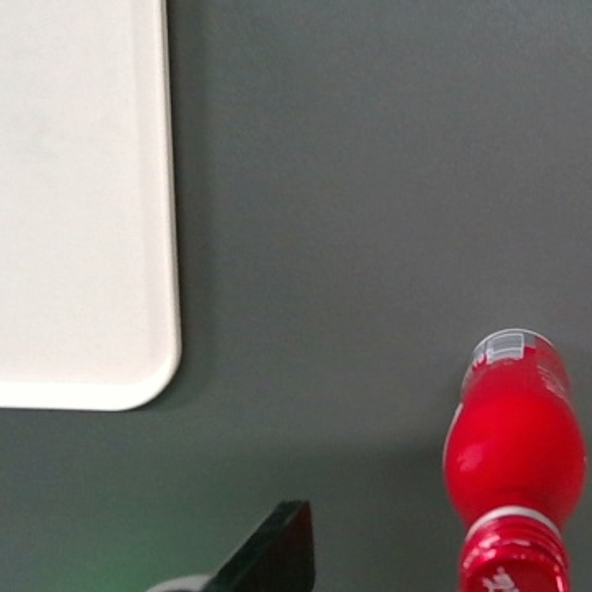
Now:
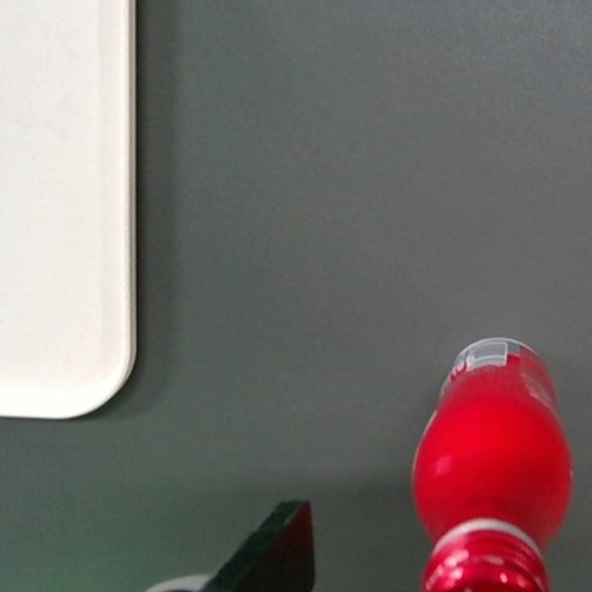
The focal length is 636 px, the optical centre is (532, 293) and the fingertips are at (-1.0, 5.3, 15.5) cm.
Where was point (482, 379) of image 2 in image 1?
[502, 372]
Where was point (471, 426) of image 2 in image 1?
[494, 419]
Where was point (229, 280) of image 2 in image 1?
[263, 280]
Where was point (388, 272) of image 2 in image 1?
[411, 269]
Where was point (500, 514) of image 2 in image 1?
[524, 501]
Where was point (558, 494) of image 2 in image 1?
[573, 480]
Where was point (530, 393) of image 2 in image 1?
[546, 386]
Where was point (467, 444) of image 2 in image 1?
[492, 436]
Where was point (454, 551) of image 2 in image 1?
[487, 535]
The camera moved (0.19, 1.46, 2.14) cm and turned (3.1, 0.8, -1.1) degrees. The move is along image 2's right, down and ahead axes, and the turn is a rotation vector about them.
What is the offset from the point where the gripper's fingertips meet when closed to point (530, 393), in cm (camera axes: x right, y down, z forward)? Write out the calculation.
In image 1: (546, 386)
Lens distortion: small
Without the rotation = (546, 386) rotated by (-3.1, -0.8, 1.1) degrees = (535, 422)
Parallax in y = 422 − 393 = 29 px
Pixels from centre = 422 − 293 = 129 px
Depth = (focal length × move down − pixels from centre × move ahead) / parallax = (636 × 1.46 − 129 × 2.14) / 29 = (928.56 − 276.06) / 29 = 652.5 / 29 = 22.5 cm
Right of the camera = (x − centre x) × depth / focal length = (530 − 532) × 22.5 / 636 = -0.1 cm
Down from the camera = (y − centre y) × depth / focal length = (393 − 293) × 22.5 / 636 = 3.5 cm
Offset = (right, down, depth) − fingertips = (-0.1, 3.5, 22.5) − (-1.0, 5.3, 15.5) = (0.9, -1.8, 7.0) cm
Between the fingers? no
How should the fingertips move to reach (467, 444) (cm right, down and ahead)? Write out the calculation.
In image 1: (492, 436)
Lens distortion: small
Without the rotation = (492, 436) rotated by (-3.1, -0.8, 1.1) degrees = (479, 472)
Parallax in y = 472 − 444 = 28 px
Pixels from centre = 472 − 293 = 179 px
Depth = (focal length × move down − pixels from centre × move ahead) / parallax = (636 × 1.46 − 179 × 2.14) / 28 = (928.56 − 383.06) / 28 = 545.5 / 28 = 19.5 cm
Right of the camera = (x − centre x) × depth / focal length = (467 − 532) × 19.5 / 636 = -2.0 cm
Down from the camera = (y − centre y) × depth / focal length = (444 − 293) × 19.5 / 636 = 4.6 cm
Offset = (right, down, depth) − fingertips = (-2.0, 4.6, 19.5) − (-1.0, 5.3, 15.5) = (-1.0, -0.7, 4.0) cm
Between the fingers? no
